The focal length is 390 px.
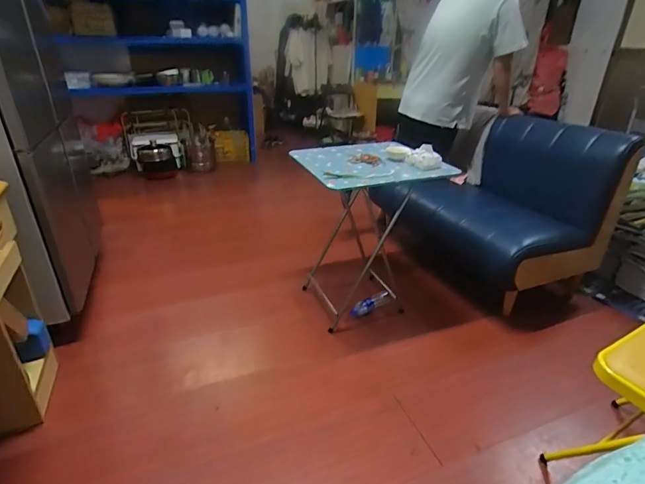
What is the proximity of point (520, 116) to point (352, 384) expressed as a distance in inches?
70.90

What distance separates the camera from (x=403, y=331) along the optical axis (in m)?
1.812

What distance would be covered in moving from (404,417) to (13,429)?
1359mm

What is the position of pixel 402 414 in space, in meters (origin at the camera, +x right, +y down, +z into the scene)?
(0.284, 0.618, 1.409)

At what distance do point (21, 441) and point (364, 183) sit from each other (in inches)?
59.65

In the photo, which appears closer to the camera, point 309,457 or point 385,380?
point 309,457

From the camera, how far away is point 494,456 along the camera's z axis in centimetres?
127.2

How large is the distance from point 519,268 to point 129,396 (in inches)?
66.98

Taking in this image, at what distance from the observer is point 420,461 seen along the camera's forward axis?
1.249m

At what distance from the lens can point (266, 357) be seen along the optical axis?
1658 millimetres

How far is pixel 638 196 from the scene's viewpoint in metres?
2.086

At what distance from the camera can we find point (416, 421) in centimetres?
138.6

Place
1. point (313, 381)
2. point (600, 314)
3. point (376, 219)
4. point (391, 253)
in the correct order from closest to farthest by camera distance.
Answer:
point (313, 381)
point (600, 314)
point (391, 253)
point (376, 219)

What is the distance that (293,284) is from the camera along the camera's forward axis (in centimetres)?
217.4

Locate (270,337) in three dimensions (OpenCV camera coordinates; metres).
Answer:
(-0.233, 0.432, 1.774)

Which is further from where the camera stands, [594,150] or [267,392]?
[594,150]

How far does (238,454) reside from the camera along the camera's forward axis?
4.100ft

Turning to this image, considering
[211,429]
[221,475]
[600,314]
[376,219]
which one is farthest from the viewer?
[376,219]

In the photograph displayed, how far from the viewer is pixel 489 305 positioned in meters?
1.931

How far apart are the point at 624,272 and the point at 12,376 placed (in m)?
2.779

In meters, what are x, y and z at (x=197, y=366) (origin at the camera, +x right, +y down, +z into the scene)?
(-0.523, 0.522, 1.644)

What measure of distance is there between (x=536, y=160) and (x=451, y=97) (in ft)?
1.846
